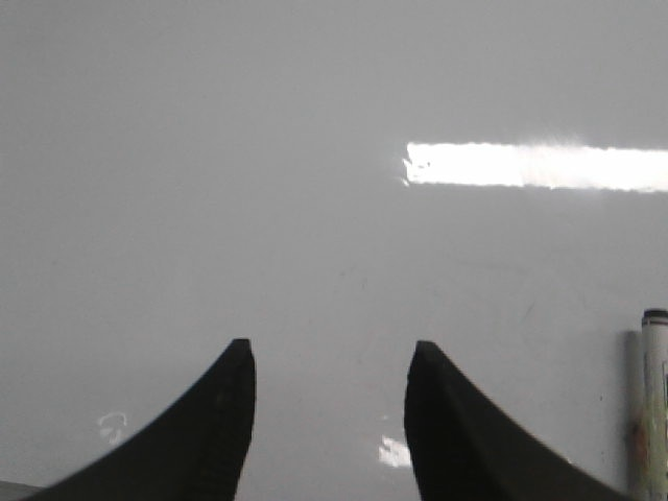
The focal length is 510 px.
Find the distance between the surface at (x=353, y=89) and the camera.
A) 20.8 centimetres B) 35.2 centimetres C) 59.4 centimetres
Answer:
B) 35.2 centimetres
What distance is the surface at (x=368, y=359) from the camera at?
A) 29.1 centimetres B) 19.8 centimetres C) 42.7 centimetres D) 62.8 centimetres
Answer:
A) 29.1 centimetres
Depth reading at the surface at (x=591, y=304)?
A) 56.2 centimetres B) 29.6 centimetres
Answer:
B) 29.6 centimetres
